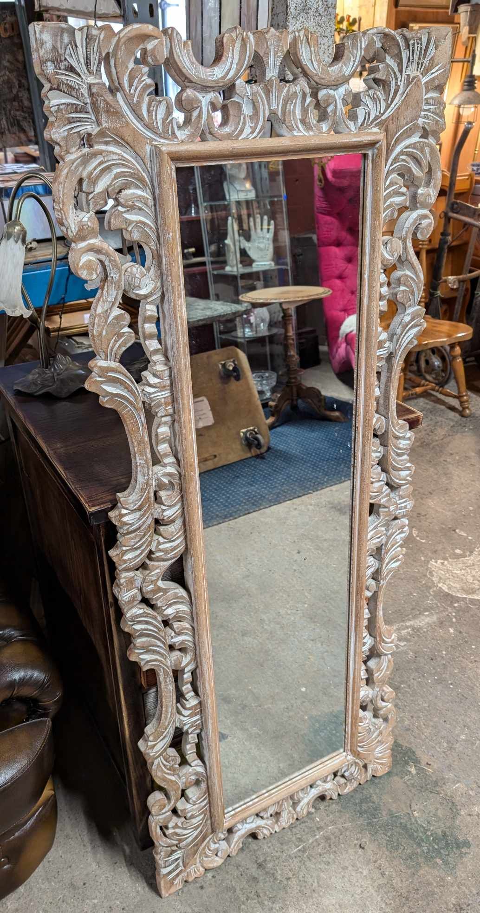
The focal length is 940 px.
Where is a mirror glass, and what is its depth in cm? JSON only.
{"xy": [276, 446], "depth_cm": 184.4}
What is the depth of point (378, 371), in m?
1.770
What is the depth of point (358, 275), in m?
1.668
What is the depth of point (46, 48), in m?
1.326
